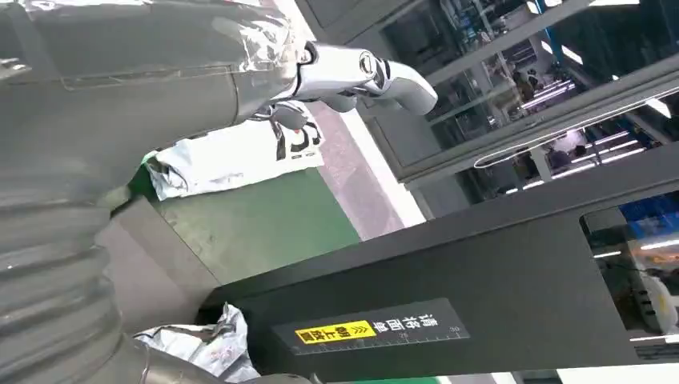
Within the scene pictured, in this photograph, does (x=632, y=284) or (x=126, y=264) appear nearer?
(x=632, y=284)

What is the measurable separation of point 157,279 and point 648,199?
1.488 feet

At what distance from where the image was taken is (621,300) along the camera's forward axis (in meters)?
0.23

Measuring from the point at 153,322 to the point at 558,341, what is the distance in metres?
0.40

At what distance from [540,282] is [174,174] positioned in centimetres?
41.9

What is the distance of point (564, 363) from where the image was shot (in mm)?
272

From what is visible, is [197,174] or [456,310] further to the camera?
[197,174]

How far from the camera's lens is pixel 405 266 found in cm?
27.9

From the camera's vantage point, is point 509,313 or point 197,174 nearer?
point 509,313

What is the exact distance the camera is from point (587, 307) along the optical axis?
24.0 cm

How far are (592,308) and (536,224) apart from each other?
8.0 centimetres

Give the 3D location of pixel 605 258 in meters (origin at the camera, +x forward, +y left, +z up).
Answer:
(0.219, -0.169, -0.042)

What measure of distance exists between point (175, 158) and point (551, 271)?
16.72 inches

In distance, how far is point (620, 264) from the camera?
0.719 ft

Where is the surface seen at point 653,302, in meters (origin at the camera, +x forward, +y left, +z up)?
(0.225, -0.205, -0.073)

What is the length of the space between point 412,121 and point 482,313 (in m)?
2.62

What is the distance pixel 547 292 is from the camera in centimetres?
24.4

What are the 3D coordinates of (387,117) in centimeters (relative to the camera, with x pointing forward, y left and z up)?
(274.6, -34.5, 60.9)

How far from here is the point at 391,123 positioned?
9.069 ft

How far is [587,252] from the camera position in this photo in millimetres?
220

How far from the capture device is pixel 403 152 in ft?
9.26
